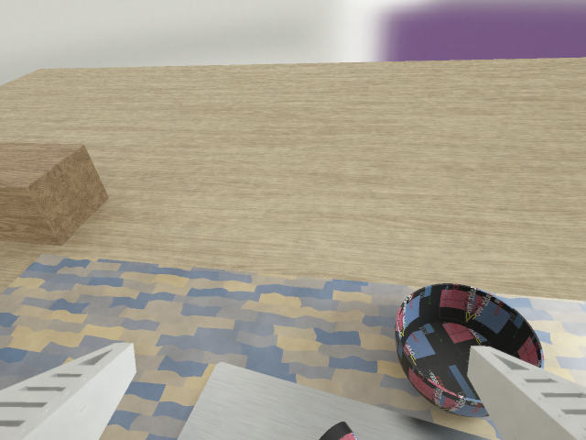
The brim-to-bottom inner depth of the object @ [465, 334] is 7 centimetres.
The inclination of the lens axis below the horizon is 38°.
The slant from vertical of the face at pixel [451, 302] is 12°.
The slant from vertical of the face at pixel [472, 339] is 90°.
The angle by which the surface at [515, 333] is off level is 81°.
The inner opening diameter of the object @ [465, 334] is 17 centimetres.
